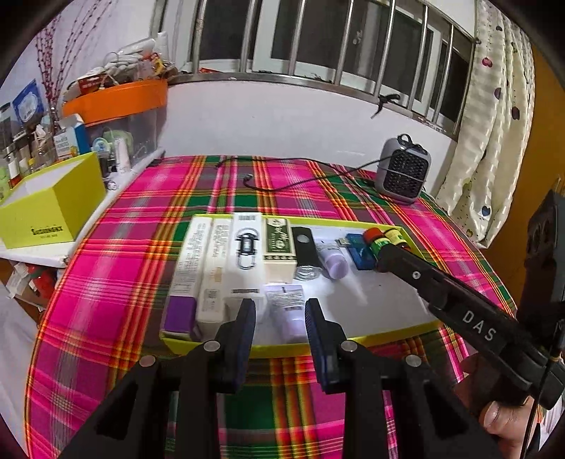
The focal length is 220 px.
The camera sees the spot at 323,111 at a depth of 549 millimeters.
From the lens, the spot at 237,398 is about 134 millimeters away.
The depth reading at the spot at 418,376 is 54 millimeters.
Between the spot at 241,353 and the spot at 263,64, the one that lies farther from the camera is the spot at 263,64.
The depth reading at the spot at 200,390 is 54 millimeters.
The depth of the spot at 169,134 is 542 millimeters.
